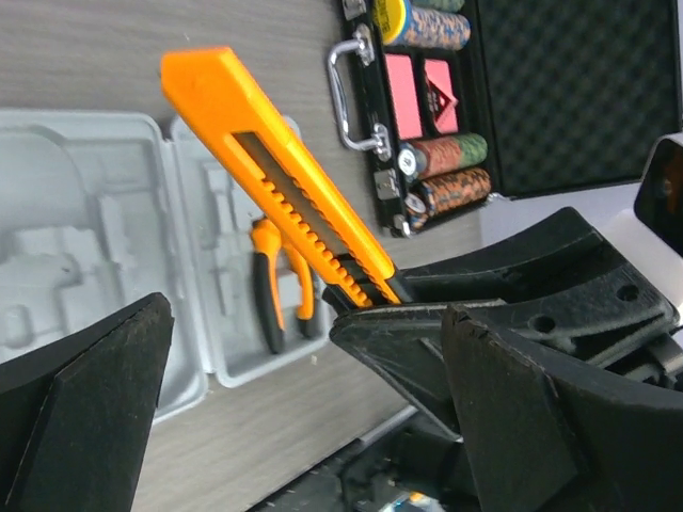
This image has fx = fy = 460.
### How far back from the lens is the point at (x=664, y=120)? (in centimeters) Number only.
54.1

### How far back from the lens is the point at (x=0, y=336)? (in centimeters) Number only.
24.4

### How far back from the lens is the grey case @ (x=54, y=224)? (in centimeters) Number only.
26.8

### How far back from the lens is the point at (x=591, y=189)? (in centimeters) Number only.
58.2

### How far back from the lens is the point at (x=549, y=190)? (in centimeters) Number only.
60.9

